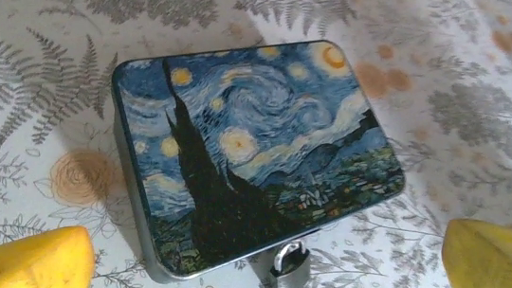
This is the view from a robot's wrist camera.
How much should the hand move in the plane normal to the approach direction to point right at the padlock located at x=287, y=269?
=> It's 16 millimeters to the right and 133 millimeters down in the gripper's frame.
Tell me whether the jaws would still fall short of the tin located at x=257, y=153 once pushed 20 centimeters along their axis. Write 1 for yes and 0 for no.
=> 0
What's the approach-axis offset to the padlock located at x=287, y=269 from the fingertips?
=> Around 104 millimeters to go.
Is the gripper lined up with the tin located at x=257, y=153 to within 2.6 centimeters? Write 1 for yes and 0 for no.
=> 0
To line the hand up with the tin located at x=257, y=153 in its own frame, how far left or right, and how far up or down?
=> The in-plane displacement from the gripper axis to the tin located at x=257, y=153 amounts to 4 millimeters to the left and 52 millimeters down.
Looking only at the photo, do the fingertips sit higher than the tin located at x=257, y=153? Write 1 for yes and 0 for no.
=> 0.
